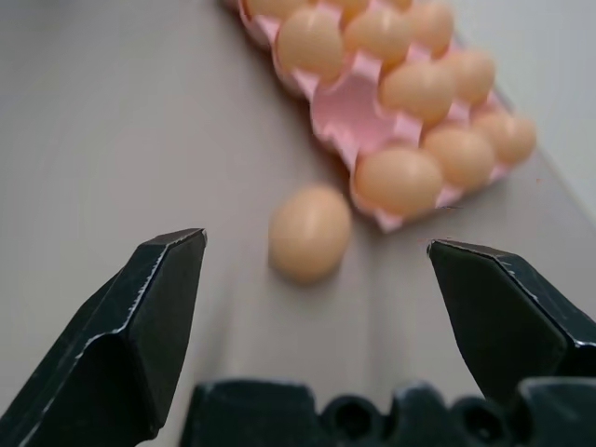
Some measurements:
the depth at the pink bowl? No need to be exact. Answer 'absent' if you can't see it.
absent
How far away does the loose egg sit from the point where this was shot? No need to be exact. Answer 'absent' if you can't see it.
0.17 meters
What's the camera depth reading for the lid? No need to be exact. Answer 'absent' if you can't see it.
absent
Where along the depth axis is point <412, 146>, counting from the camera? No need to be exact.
0.22 meters
